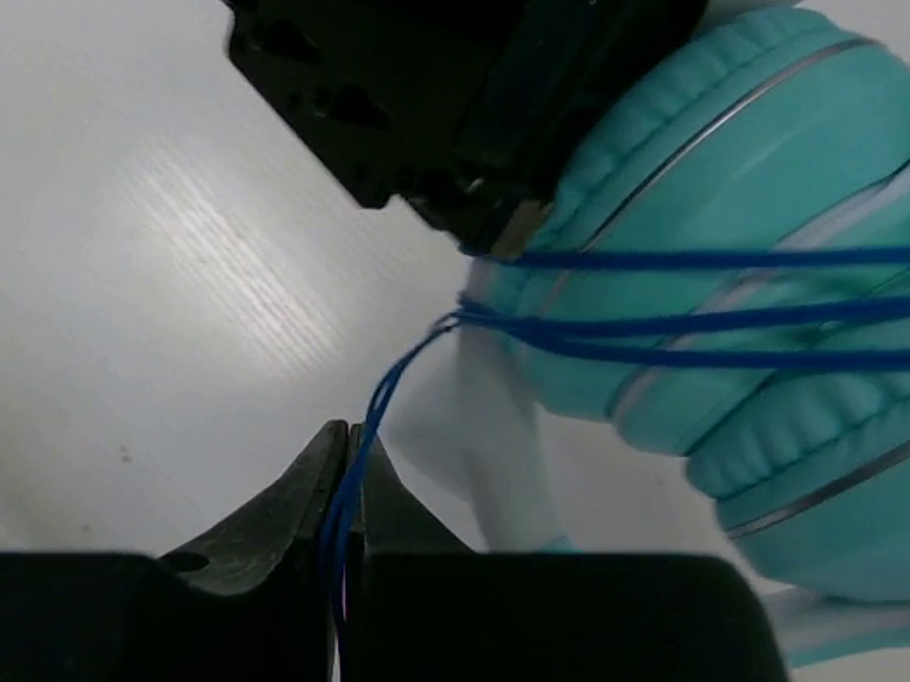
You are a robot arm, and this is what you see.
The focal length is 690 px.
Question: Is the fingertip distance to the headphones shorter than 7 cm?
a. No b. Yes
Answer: a

